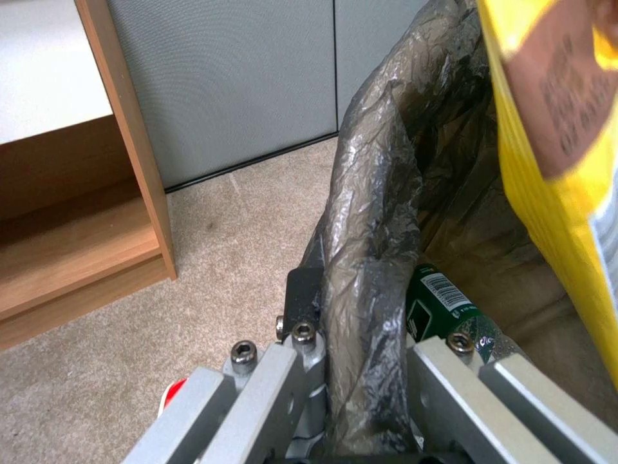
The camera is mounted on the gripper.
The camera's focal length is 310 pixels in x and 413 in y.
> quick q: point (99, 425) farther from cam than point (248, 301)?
no
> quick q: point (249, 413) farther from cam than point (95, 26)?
no
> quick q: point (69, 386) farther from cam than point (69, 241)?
no
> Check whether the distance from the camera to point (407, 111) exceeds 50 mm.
yes
